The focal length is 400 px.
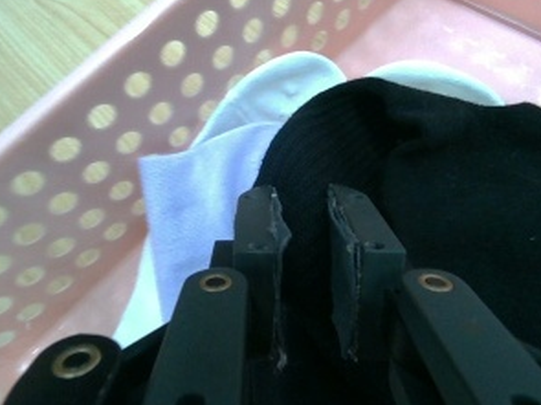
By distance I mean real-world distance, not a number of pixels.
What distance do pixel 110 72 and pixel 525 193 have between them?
12.5cm

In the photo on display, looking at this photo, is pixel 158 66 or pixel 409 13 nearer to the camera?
pixel 158 66

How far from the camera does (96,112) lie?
4.74 inches

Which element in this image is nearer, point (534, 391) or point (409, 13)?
point (534, 391)

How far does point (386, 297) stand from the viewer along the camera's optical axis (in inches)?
2.96

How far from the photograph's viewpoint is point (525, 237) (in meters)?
0.102

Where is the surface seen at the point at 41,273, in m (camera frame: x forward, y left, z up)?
(0.146, 0.085, -0.026)

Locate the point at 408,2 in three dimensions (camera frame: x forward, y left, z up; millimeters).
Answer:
(196, -68, 99)

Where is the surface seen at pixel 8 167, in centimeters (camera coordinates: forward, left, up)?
(11.2, 7.5, 1.0)

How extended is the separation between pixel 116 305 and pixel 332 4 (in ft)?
0.512

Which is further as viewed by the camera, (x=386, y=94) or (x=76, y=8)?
(x=76, y=8)

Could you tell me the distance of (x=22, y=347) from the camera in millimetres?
164

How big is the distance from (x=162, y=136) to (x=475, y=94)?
0.395 ft

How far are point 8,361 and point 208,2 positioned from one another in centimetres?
16.1

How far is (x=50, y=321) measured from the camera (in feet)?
0.545

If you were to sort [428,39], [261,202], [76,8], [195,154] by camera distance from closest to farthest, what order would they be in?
1. [261,202]
2. [195,154]
3. [428,39]
4. [76,8]

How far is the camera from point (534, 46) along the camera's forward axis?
17.4 cm

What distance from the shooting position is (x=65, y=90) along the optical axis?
0.111 meters

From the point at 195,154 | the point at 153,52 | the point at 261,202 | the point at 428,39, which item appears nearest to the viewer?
the point at 261,202

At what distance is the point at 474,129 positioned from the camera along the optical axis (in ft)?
0.421

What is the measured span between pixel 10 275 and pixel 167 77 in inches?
3.43

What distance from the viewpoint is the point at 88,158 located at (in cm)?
12.9

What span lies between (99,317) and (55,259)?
36 mm
